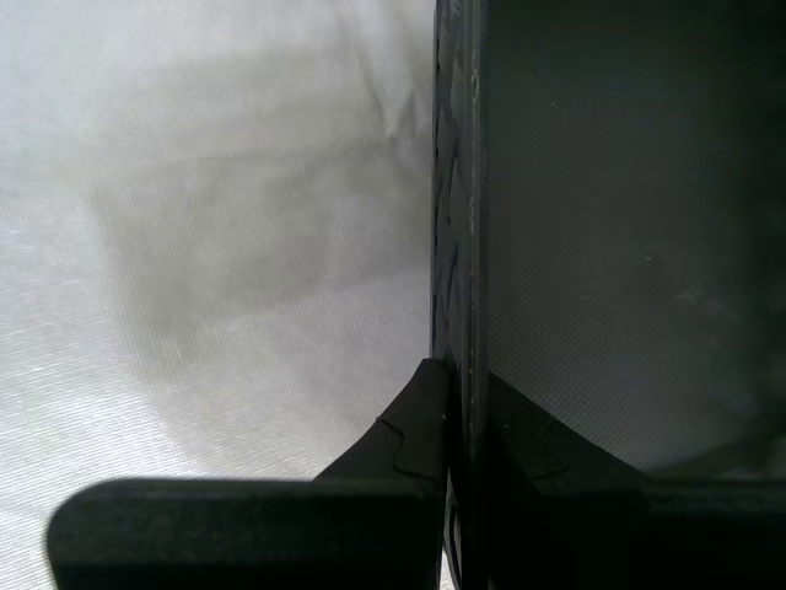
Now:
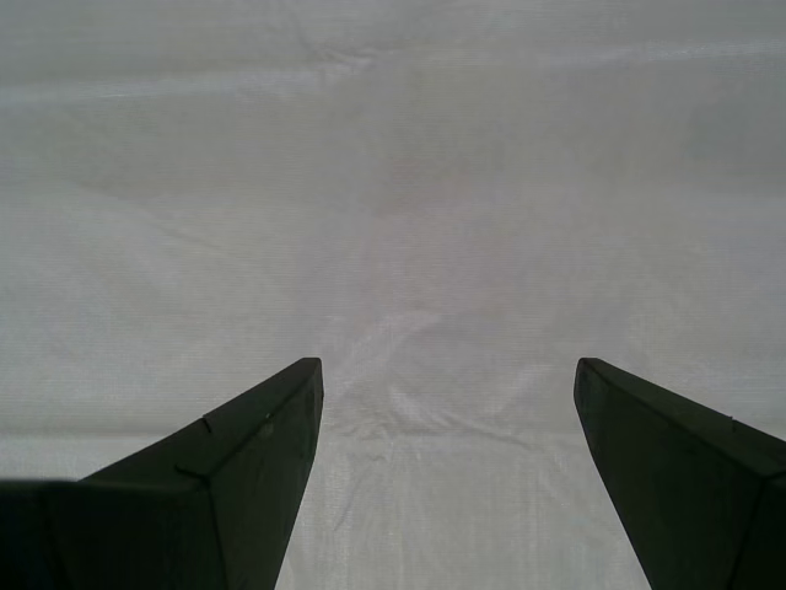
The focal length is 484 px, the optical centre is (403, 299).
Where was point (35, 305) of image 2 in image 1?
out of view
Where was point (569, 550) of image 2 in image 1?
out of view
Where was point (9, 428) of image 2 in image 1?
out of view
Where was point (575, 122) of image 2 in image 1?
out of view
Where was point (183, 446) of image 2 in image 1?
on the gripper
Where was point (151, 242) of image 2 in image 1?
out of view
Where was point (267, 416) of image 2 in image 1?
on the gripper
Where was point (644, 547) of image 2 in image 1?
on the gripper
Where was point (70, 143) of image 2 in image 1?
out of view
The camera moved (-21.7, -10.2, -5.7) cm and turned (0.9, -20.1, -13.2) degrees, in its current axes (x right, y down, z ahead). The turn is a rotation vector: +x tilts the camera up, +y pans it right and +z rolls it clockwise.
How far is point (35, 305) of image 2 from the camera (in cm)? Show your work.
Same point in image 1: out of view, so can't triangulate
Estimated depth: about 22.5 cm
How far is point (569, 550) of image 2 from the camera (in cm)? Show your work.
Same point in image 1: out of view, so can't triangulate
Estimated depth: about 19.5 cm
